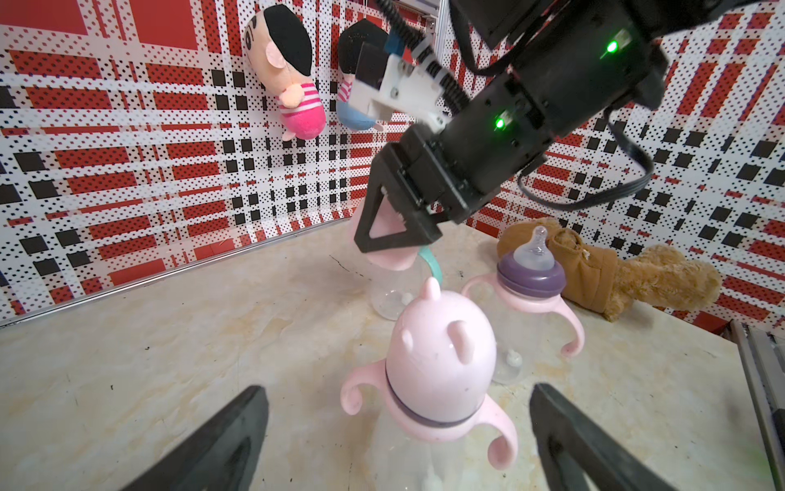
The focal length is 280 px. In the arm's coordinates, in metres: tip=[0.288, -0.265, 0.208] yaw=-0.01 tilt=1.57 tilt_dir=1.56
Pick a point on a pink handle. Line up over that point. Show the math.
Pink handle: pixel (492, 411)
Going straight down, the gripper lands: below the picture
Gap right in the picture ≈ 0.070 m
Gap up in the picture ≈ 0.054 m
Picture right, in the arm's axes = (cos(yaw), sin(yaw)) = (cos(-0.01), sin(-0.01)) = (1.000, -0.010)
Picture up, in the arm's axes = (-sin(yaw), cos(yaw)) = (0.010, 1.000)
Move = gap right × picture right + gap up × picture up = 0.070 × (1.000, -0.010) + 0.054 × (0.010, 1.000) = (0.071, 0.053) m
Goal = tip + move = (0.288, -0.265) + (0.071, 0.053) = (0.359, -0.212) m
Distance to move = √(0.071² + 0.053²) = 0.089 m
Lined up already (within 0.02 m)? 0.089 ≥ 0.02, so no
